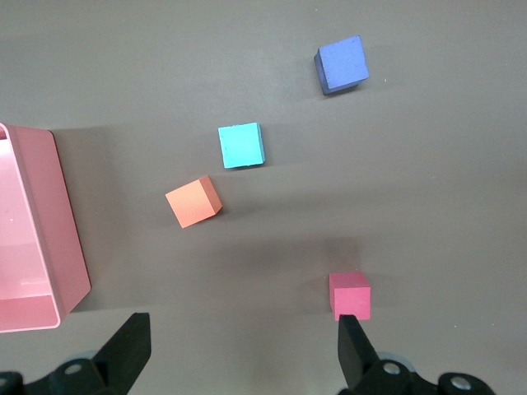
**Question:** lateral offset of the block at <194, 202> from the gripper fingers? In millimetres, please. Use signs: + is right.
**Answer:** -100

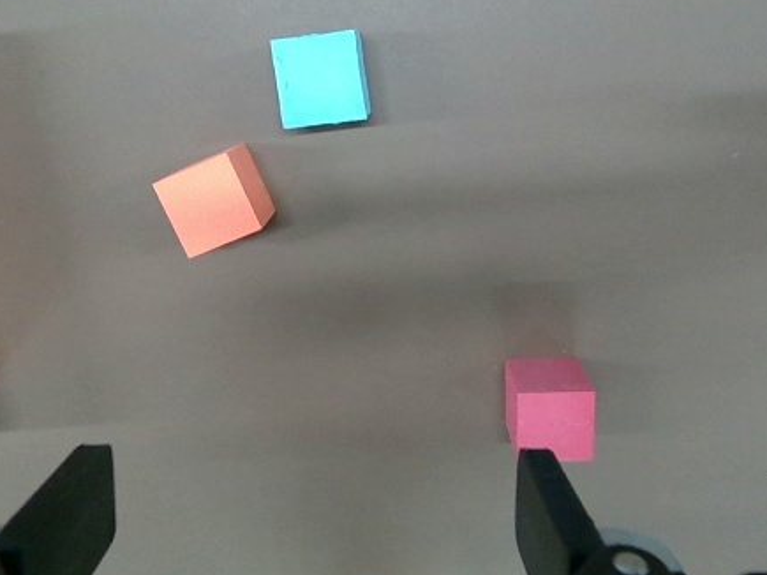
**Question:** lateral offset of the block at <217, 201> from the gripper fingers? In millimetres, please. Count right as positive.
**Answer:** -91

